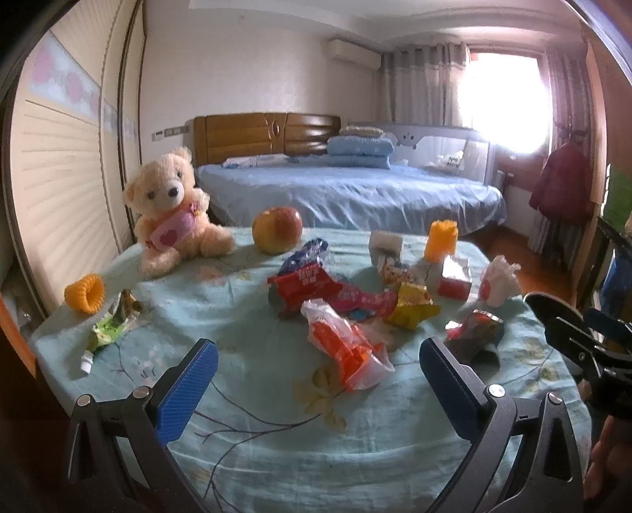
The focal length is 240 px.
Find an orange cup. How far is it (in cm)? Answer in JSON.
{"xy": [442, 238], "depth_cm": 38.2}
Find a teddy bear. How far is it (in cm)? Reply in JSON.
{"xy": [173, 208], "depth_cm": 32.0}
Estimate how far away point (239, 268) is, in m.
0.373
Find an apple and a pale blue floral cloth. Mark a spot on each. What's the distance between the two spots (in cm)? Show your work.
Apple: at (276, 229), depth: about 37.8 cm
Pale blue floral cloth: at (276, 441), depth: about 15.7 cm
Offset in the image plane: about 20.5 cm
Depth offset = 37.8 - 15.7 = 22.1 cm
Distance = sqrt(offset in the image plane^2 + depth offset^2) = sqrt(20.5^2 + 22.1^2) = 30.1 cm
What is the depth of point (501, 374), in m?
0.199
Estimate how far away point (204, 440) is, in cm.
14.6
